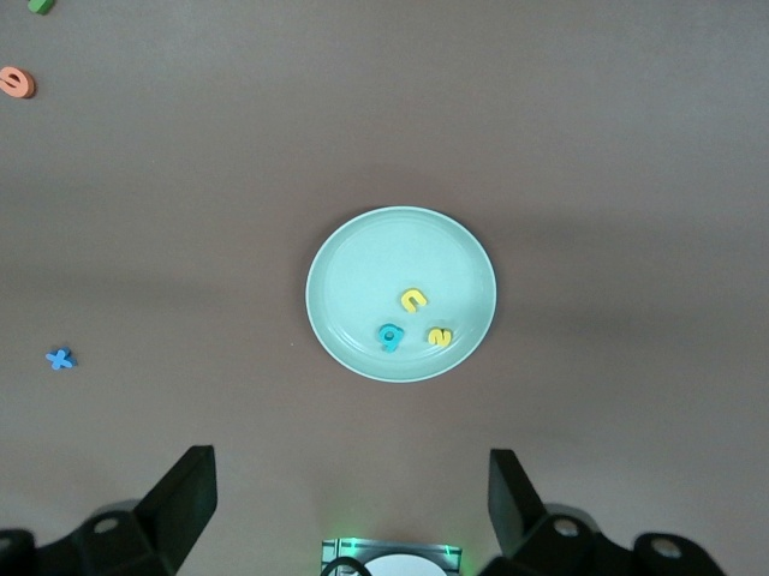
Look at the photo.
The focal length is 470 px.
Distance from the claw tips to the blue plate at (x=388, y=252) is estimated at thirty-four centimetres.
